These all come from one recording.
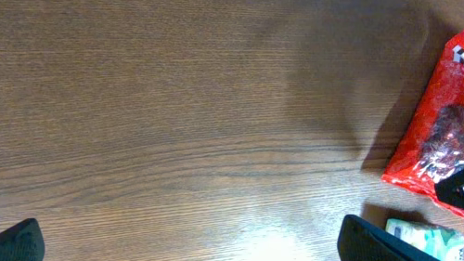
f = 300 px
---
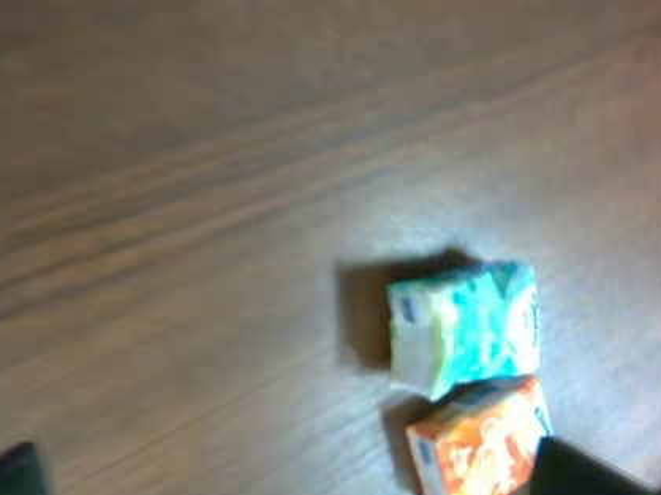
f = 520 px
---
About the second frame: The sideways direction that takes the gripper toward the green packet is right.
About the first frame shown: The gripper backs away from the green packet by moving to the left.
